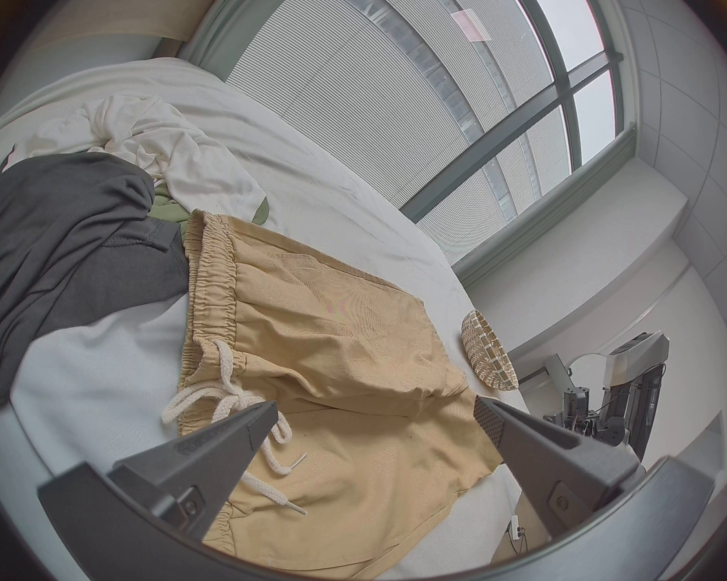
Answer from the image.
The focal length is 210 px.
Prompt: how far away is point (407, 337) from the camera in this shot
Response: 37.5cm

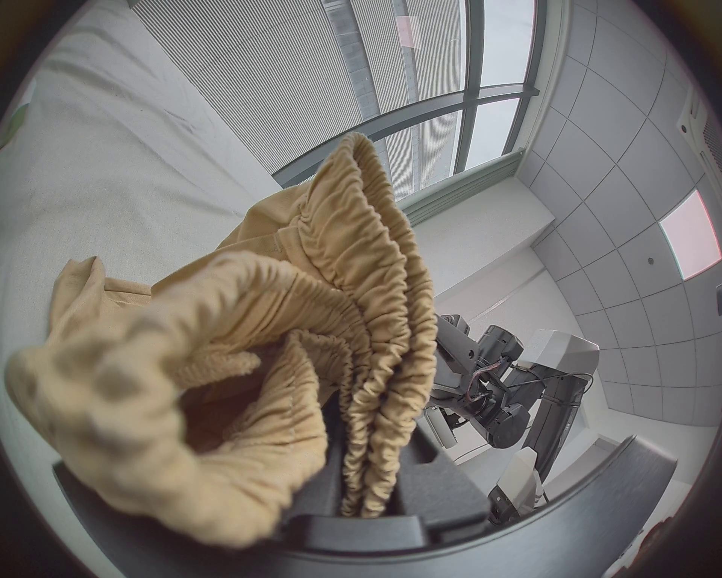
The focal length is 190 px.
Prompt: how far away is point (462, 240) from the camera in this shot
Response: 189.6cm

